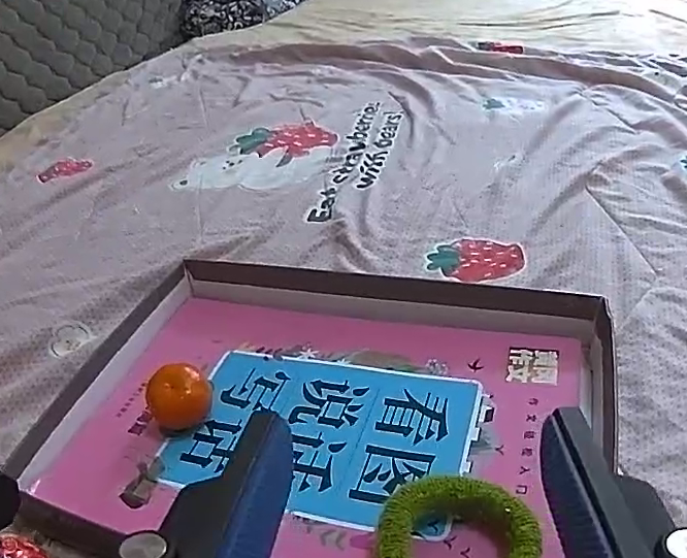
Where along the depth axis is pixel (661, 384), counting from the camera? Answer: About 34.1 cm.
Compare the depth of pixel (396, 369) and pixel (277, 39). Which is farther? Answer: Pixel (277, 39).
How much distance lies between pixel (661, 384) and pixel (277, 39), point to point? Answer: About 99.6 cm.
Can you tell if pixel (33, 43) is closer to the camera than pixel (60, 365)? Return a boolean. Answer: False
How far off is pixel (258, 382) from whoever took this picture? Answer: About 38.7 cm.
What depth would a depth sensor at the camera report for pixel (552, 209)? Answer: About 51.7 cm.
